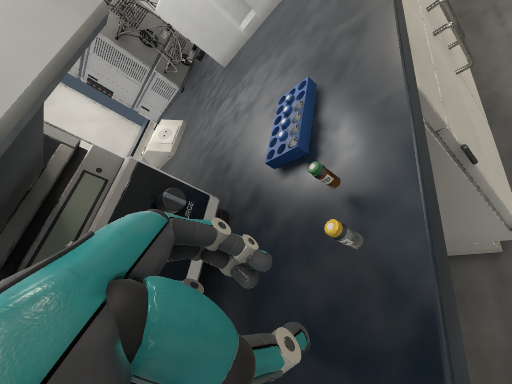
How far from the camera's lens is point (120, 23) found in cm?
133.1

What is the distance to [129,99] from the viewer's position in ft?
5.492

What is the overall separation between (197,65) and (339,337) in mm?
1668

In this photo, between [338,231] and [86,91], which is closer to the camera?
[338,231]

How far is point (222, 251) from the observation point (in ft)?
0.393

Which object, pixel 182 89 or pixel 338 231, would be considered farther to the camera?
pixel 182 89

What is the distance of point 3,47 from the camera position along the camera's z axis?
0.108m

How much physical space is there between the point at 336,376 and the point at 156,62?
5.529 feet

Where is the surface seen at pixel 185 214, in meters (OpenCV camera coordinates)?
(-0.089, 0.028, 0.319)

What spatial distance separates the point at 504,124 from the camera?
85.6 centimetres

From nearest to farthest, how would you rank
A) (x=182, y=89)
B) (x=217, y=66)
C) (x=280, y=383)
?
1. (x=280, y=383)
2. (x=217, y=66)
3. (x=182, y=89)

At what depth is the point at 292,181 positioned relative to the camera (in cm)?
28.8

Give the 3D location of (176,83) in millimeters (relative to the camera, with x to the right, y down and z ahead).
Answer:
(-472, -644, 1505)

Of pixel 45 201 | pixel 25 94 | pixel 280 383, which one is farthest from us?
pixel 45 201

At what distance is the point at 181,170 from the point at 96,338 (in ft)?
2.332

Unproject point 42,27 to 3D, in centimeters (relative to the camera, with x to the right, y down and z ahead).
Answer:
(-10.1, -7.8, 12.0)

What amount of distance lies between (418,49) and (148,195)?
45.7cm

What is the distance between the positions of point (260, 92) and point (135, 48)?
127.6 cm

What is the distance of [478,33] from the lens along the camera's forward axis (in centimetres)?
107.2

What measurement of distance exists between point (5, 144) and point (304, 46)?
427 mm

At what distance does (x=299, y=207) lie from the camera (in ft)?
0.852

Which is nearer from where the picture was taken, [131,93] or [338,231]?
[338,231]

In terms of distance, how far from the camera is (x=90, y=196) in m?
0.267
